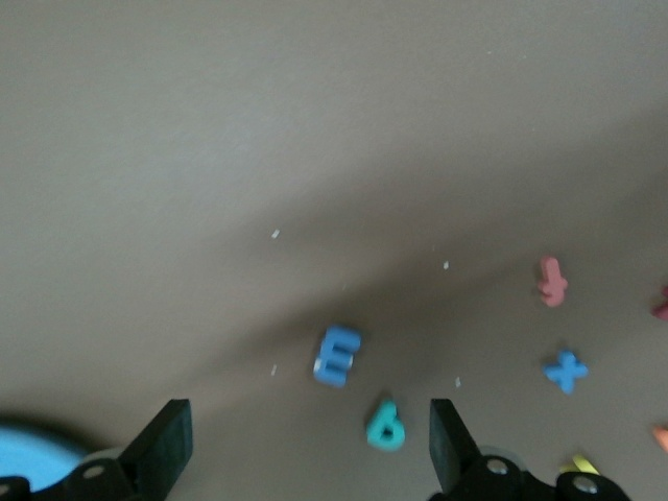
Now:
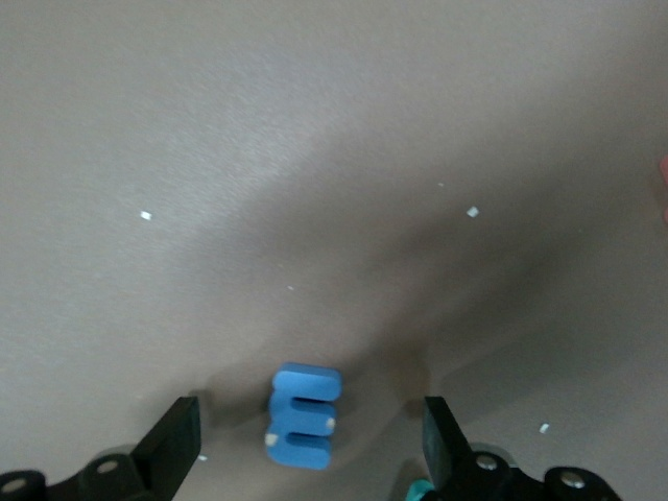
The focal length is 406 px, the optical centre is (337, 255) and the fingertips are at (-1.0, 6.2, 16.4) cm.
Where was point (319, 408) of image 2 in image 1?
[346, 354]
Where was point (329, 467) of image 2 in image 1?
[343, 387]
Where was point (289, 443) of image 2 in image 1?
[326, 370]
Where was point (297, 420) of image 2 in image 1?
[333, 358]
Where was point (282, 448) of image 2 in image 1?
[321, 372]
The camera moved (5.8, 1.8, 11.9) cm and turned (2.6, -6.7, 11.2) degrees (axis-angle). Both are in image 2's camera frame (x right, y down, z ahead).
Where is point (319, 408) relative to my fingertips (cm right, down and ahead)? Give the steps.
Same point in image 1: (346, 354)
Lens distortion: small
Without the rotation = (346, 354) rotated by (-2.6, 6.7, -11.2) degrees = (415, 367)
Parallax in x = 415 − 319 = 96 px
Pixels from centre = 415 − 337 = 78 px
Depth = (focal length × move right − pixels from centre × move ahead) / parallax = (406 × 5.8 − 78 × 11.9) / 96 = (2354.8 − 928.2) / 96 = 1426.6 / 96 = 14.9 cm
Right of the camera = (x − centre x) × depth / focal length = (319 − 337) × 14.9 / 406 = -0.7 cm
Down from the camera = (y − centre y) × depth / focal length = (408 − 255) × 14.9 / 406 = 5.6 cm
From the fingertips = (right, down, depth) − fingertips = (-0.7, 5.6, 14.9) − (-1.0, 6.2, 16.4) = (0.3, -0.6, -1.5) cm
Between the fingers? yes
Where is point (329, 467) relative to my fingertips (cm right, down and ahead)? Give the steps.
Same point in image 1: (343, 387)
Lens distortion: small
Without the rotation = (343, 387) rotated by (-2.6, 6.7, -11.2) degrees = (419, 401)
Parallax in x = 419 − 329 = 90 px
Pixels from centre = 419 − 337 = 82 px
Depth = (focal length × move right − pixels from centre × move ahead) / parallax = (406 × 5.8 − 82 × 11.9) / 90 = (2354.8 − 975.8) / 90 = 1379 / 90 = 15.3 cm
Right of the camera = (x − centre x) × depth / focal length = (329 − 337) × 15.3 / 406 = -0.3 cm
Down from the camera = (y − centre y) × depth / focal length = (467 − 255) × 15.3 / 406 = 8.0 cm
From the fingertips = (right, down, depth) − fingertips = (-0.3, 8.0, 15.3) − (-1.0, 6.2, 16.4) = (0.7, 1.8, -1.1) cm
Between the fingers? maybe
